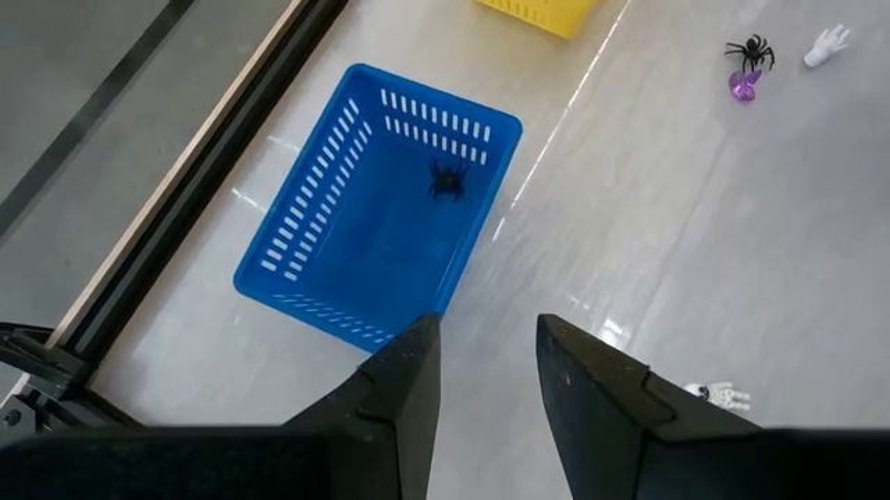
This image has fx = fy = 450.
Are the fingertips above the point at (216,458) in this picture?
yes

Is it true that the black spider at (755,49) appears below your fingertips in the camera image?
no

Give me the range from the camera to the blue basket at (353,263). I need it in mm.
299

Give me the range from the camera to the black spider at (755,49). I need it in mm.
323

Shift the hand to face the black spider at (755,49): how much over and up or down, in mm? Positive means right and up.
+211, +85

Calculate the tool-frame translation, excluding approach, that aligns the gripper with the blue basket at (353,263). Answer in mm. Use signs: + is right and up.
-74, -52

